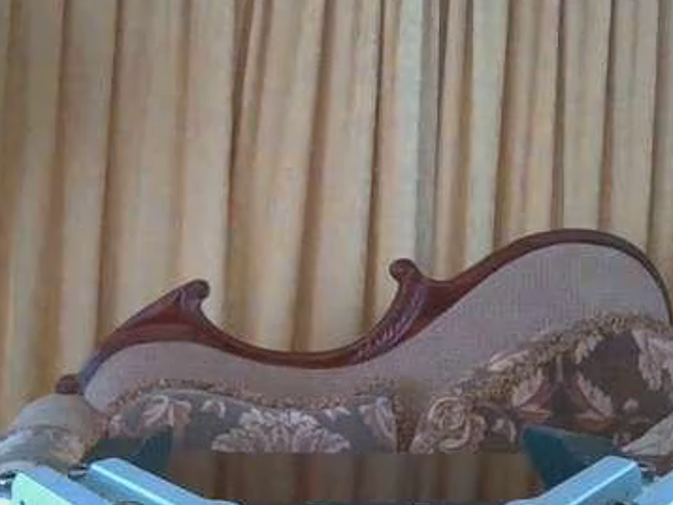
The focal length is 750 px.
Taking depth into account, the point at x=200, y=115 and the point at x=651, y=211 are 1.67 m apart.
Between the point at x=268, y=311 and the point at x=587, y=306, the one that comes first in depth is the point at x=587, y=306.
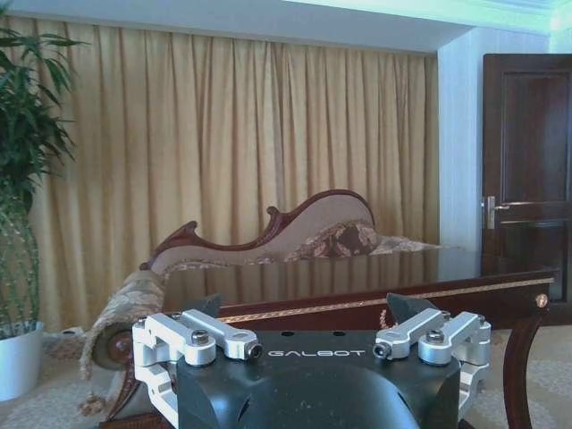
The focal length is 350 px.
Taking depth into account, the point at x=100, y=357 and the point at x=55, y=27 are 2.44 m apart.
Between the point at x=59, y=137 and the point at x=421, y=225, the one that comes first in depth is the point at x=59, y=137.
